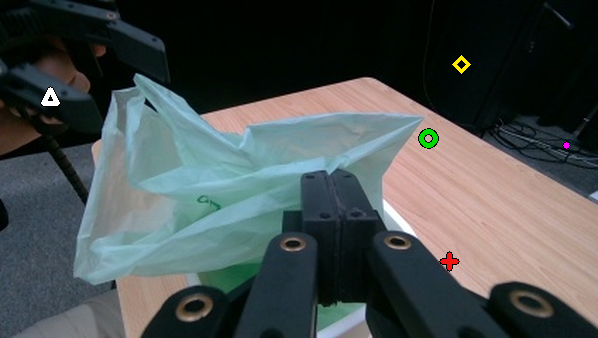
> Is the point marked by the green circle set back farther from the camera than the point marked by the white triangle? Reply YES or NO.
YES
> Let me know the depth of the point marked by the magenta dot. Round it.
Approximately 6 ft.
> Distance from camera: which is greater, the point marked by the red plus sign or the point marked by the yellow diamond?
The more distant is the point marked by the yellow diamond.
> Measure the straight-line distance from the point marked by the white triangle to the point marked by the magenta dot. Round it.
They're about 8 ft apart.
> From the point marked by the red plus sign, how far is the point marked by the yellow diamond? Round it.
5 ft or so.
